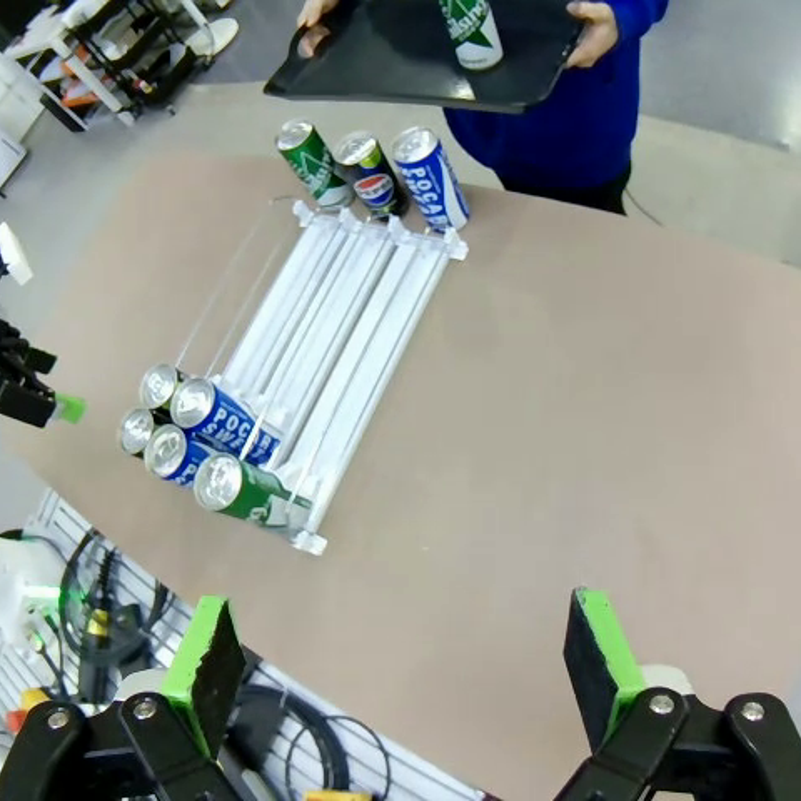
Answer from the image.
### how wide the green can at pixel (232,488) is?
1.8 inches

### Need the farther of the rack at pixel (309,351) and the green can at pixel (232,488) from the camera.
the rack

